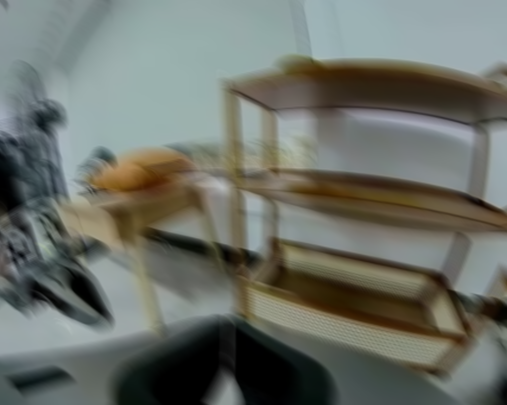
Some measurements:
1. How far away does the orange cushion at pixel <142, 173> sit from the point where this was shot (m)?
0.383 metres.
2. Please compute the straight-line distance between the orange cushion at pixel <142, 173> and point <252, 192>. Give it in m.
0.266 metres.
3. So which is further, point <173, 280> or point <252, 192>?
Point <173, 280>.
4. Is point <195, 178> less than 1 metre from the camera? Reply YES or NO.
YES.
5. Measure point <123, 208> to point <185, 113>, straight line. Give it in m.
0.768 metres.
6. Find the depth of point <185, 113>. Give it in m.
0.974 metres.
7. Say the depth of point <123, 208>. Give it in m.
0.423 metres.
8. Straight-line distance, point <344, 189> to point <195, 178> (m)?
0.502 metres.
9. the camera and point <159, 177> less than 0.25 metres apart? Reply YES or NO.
NO.
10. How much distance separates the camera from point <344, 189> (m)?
0.305 metres.
